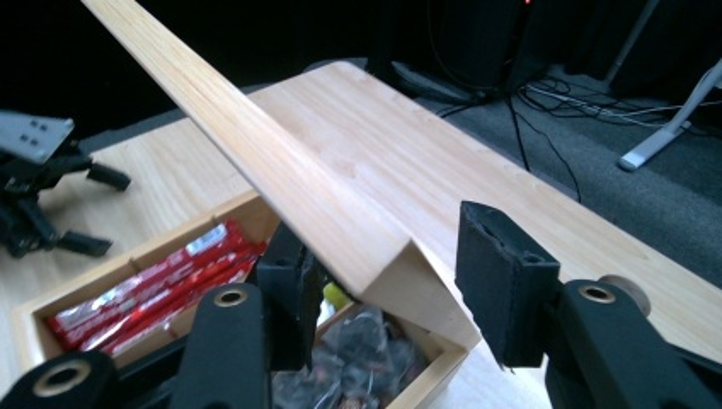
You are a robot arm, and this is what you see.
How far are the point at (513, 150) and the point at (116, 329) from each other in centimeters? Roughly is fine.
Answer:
153 cm.
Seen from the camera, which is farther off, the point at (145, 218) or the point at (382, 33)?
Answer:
The point at (382, 33).
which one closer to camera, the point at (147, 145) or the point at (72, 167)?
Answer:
The point at (72, 167).
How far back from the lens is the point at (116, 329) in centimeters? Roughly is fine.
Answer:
28 cm.
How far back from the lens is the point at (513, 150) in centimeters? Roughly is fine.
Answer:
153 cm.
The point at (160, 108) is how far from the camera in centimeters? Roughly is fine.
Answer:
122 cm.
